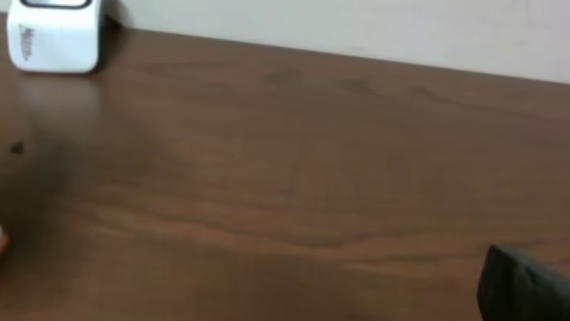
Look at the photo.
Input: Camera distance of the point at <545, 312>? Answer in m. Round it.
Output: I'd say 0.08 m.
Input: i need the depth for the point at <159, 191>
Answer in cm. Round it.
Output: Looks like 35 cm.
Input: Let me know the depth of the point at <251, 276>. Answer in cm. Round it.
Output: It's roughly 31 cm from the lens.
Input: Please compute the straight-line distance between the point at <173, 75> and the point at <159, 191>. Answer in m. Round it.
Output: The distance is about 0.18 m.
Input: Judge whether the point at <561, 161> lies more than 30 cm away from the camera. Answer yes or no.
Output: Yes
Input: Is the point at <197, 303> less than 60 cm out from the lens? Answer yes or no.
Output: Yes
